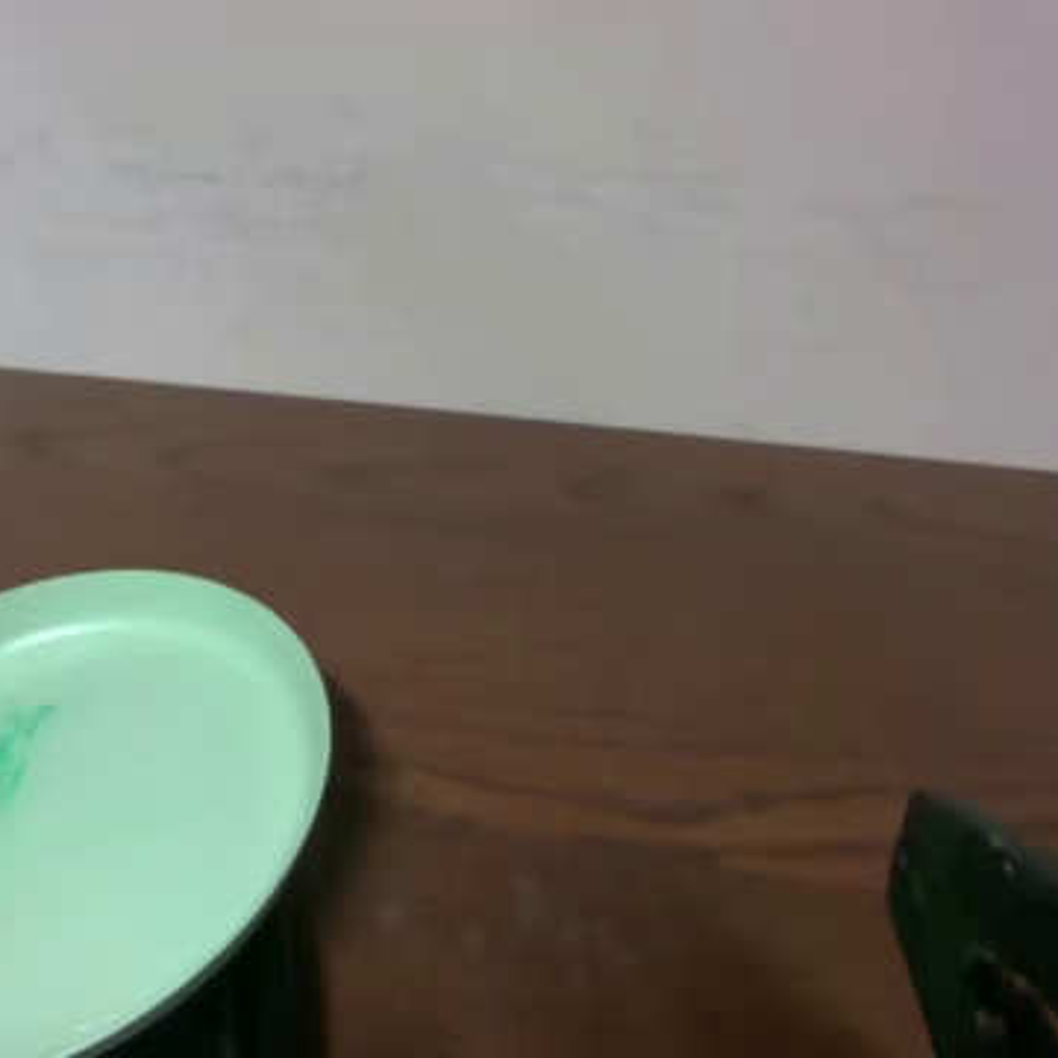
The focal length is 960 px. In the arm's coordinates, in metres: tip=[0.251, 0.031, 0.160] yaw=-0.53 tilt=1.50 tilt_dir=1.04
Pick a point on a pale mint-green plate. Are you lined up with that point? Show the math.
Pale mint-green plate: pixel (98, 709)
Where the gripper would land, going straight down: below the image
Error right in the image: about -0.105 m
Error up in the image: about 0.187 m
Image right, in the arm's axes = (cos(yaw), sin(yaw)) = (cos(-0.53), sin(-0.53)) = (0.863, -0.506)
Image up, in the arm's axes = (-sin(yaw), cos(yaw)) = (0.506, 0.863)
Move = error right * image right + error up * image up = -0.105 * (0.863, -0.506) + 0.187 * (0.506, 0.863) = (0.004, 0.215) m
Target = tip + move = (0.251, 0.031) + (0.004, 0.215) = (0.255, 0.246) m
Length of the move = sqrt(0.004^2 + 0.215^2) = 0.215 m
Lined up (within 0.02 m)? 0.215 >= 0.02, so no
